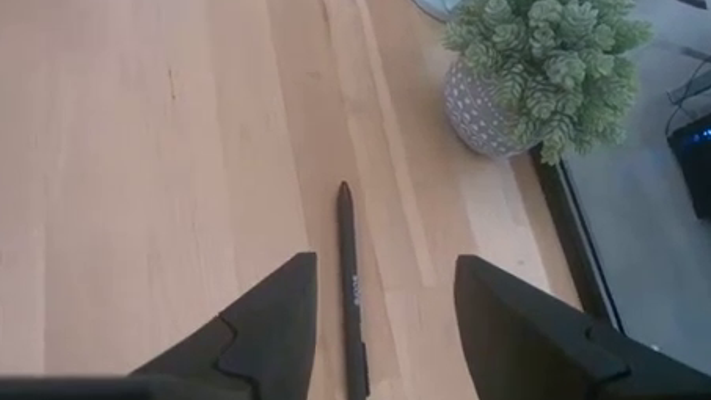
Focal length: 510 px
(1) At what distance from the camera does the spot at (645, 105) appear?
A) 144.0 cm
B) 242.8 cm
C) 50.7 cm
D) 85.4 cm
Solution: B
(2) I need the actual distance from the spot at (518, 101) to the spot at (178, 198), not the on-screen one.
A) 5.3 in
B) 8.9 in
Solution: B
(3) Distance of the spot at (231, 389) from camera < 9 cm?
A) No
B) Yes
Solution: B
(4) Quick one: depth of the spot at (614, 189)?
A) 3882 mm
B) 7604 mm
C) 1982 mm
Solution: C
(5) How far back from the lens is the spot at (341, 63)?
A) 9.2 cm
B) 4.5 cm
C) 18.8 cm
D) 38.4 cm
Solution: D
